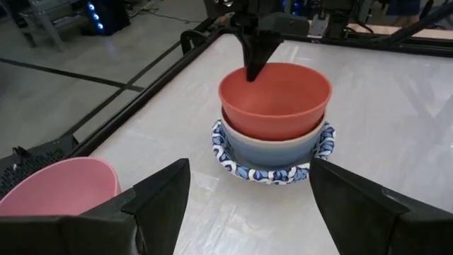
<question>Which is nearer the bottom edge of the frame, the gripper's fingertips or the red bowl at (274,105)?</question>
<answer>the gripper's fingertips</answer>
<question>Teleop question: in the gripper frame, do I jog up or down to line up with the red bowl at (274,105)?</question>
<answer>down</answer>
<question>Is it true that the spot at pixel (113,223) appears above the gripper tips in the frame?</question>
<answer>no</answer>
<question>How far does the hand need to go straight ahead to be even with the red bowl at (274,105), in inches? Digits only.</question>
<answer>10.2</answer>
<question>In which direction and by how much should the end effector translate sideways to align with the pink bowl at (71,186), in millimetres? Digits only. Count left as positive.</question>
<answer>+238</answer>
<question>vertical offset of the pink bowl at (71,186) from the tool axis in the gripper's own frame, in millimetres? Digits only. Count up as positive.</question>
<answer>-135</answer>
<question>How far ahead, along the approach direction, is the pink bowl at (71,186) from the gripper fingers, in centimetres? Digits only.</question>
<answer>18.4</answer>
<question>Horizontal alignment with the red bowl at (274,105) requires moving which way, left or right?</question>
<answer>right</answer>
